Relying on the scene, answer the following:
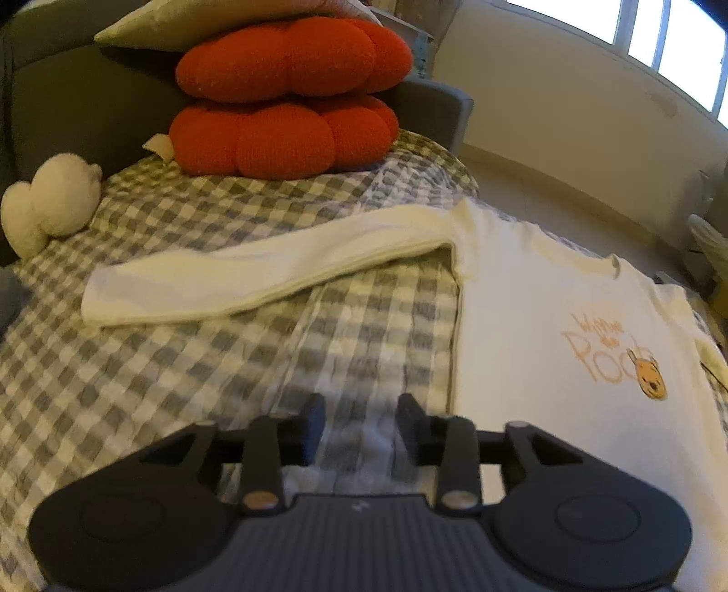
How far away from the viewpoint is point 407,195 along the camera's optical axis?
439 millimetres

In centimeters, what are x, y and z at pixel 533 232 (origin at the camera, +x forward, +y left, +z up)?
(37.4, -21.7, 10.9)

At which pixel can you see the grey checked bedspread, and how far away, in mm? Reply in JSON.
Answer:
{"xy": [181, 364], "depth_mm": 223}

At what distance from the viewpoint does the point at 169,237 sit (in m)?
0.323

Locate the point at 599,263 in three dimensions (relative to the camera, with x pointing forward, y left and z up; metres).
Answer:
(0.373, -0.327, 0.077)

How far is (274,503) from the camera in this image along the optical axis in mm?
63

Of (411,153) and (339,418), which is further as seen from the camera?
(411,153)

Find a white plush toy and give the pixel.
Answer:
[49,200]

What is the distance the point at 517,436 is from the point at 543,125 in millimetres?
2254

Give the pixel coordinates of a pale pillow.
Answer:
[227,17]

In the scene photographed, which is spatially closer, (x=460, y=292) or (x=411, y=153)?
(x=460, y=292)

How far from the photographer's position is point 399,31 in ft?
3.570

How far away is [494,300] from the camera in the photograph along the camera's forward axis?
0.278 meters

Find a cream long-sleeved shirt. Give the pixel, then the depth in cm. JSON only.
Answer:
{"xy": [546, 318], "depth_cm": 27.8}

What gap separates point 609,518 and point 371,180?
0.457 m

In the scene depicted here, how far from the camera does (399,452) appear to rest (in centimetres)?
18.2

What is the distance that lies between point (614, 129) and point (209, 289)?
92.42 inches

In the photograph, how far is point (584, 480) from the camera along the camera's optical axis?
62 millimetres

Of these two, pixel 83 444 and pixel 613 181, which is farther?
pixel 613 181

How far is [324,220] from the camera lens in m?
0.355

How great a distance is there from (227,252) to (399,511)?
298mm
